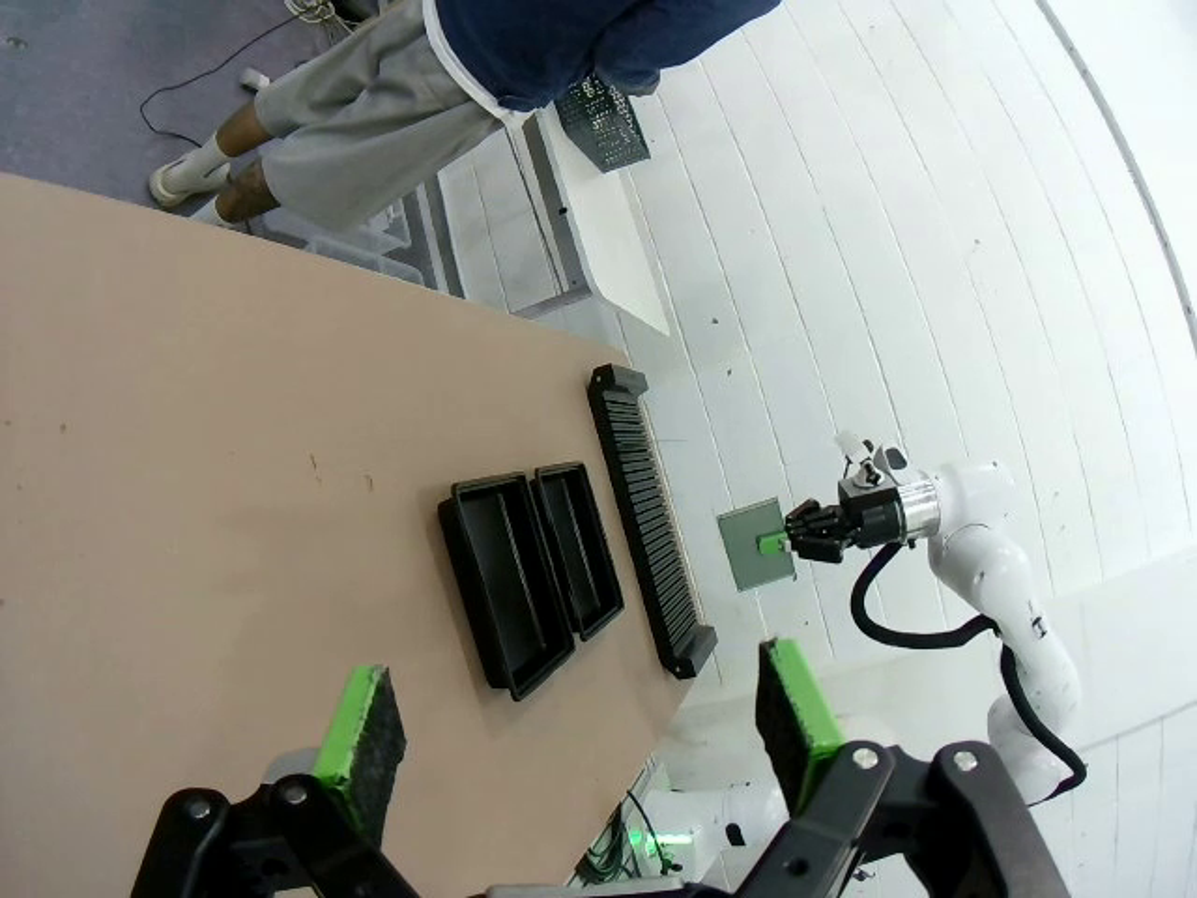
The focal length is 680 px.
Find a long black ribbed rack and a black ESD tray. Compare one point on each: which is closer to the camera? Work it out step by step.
Long black ribbed rack: at (683, 640), depth ≈ 101.2 cm
Black ESD tray: at (489, 519), depth ≈ 63.6 cm
Compare the depths: 63.6 < 101.2
Closer: black ESD tray
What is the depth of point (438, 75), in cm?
103.6
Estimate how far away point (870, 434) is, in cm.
190.9
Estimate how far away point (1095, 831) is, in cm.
160.3
